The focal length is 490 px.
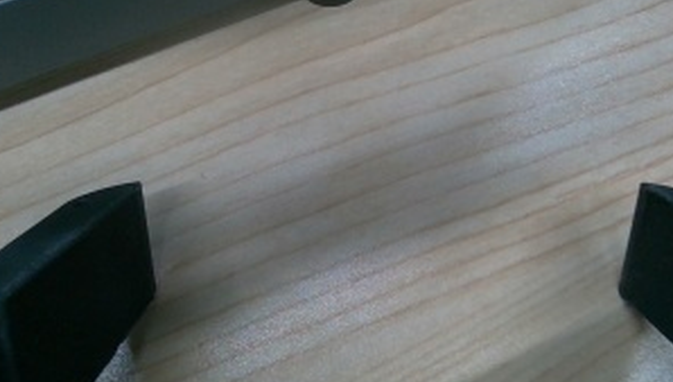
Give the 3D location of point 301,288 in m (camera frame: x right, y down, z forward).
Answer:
(-0.009, 0.025, 0.129)

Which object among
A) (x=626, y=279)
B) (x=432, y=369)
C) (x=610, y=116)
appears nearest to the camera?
(x=626, y=279)

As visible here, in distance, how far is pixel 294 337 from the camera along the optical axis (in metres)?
0.124

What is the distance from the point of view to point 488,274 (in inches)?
5.15

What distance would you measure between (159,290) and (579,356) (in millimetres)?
107

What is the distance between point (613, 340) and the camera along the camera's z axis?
0.124 meters

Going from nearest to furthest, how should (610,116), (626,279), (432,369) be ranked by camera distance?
(626,279) → (432,369) → (610,116)

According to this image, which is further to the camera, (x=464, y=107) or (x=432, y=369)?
(x=464, y=107)

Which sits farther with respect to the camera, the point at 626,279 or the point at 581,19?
the point at 581,19

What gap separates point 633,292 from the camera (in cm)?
9.7

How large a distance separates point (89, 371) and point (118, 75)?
107mm

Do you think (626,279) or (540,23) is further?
(540,23)

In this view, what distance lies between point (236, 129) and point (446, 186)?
6.5 centimetres

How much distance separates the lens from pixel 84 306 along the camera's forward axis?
0.074m

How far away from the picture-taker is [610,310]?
12.7 cm

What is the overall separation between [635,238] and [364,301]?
6.3 centimetres

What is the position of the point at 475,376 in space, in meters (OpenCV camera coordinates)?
(0.034, 0.045, 0.121)

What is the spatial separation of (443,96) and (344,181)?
0.142 ft

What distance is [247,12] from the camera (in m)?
0.165

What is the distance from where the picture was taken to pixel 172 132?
0.148 m

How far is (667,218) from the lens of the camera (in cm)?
8.8

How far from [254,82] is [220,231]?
0.050m

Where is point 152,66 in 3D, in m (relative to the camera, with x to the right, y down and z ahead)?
(-0.059, -0.040, 0.156)
